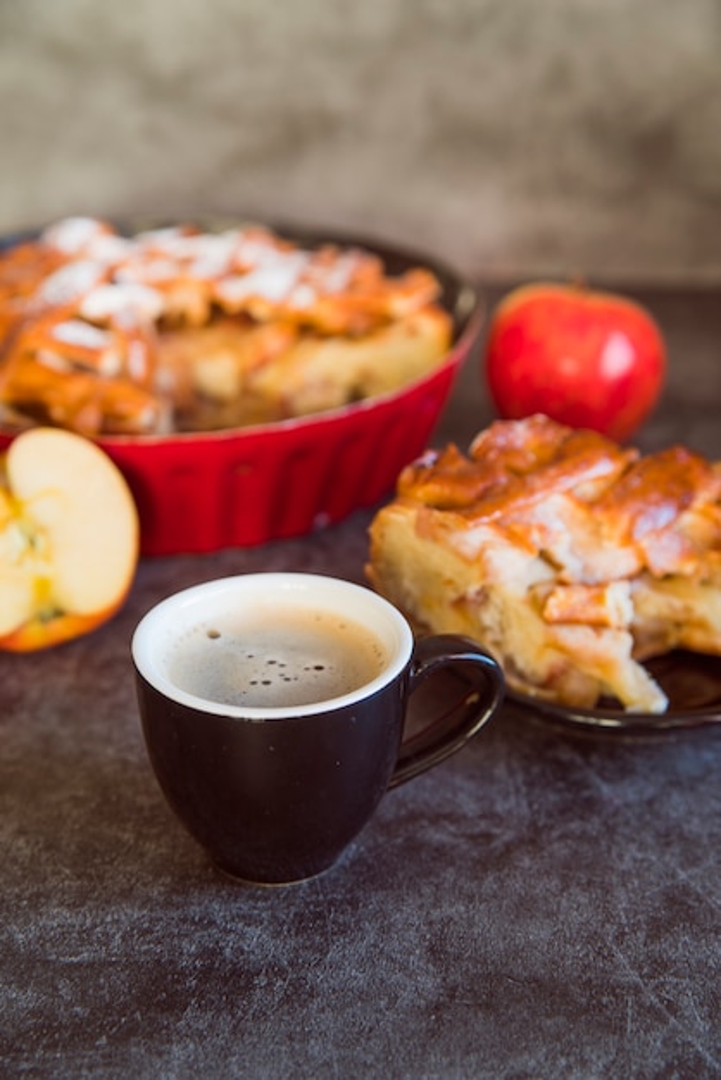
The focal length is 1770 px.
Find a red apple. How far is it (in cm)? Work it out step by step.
Position in the image: (575, 357)
Opposite edges: (489, 335), (663, 382)
Apparent size = sqrt((663 - 489)^2 + (382 - 335)^2) = 180 px
Actual size ≈ 6.7 cm
Distance from the camera = focal length * actual size / apparent size = 1770 * 6.7 / 180 = 65.9 cm
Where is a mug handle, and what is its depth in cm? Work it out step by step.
Position in the image: (449, 720)
Opposite edges: (397, 785), (475, 642)
Apparent size = sqrt((475 - 397)^2 + (785 - 642)^2) = 163 px
Actual size ≈ 4.0 cm
Distance from the camera = focal length * actual size / apparent size = 1770 * 4.0 / 163 = 43.4 cm
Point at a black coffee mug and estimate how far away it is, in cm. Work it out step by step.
Position in the image: (295, 742)
Opposite edges: (147, 739), (502, 684)
Apparent size = sqrt((502 - 147)^2 + (739 - 684)^2) = 359 px
Actual size ≈ 8.4 cm
Distance from the camera = focal length * actual size / apparent size = 1770 * 8.4 / 359 = 41.4 cm
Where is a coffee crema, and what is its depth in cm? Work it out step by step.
Position in the image: (276, 658)
Opposite edges: (169, 665), (387, 653)
Apparent size = sqrt((387 - 169)^2 + (665 - 653)^2) = 218 px
Actual size ≈ 5.2 cm
Distance from the camera = focal length * actual size / apparent size = 1770 * 5.2 / 218 = 42.2 cm
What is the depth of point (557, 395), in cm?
65.1
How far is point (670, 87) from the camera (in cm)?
83.3
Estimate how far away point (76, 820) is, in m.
0.453
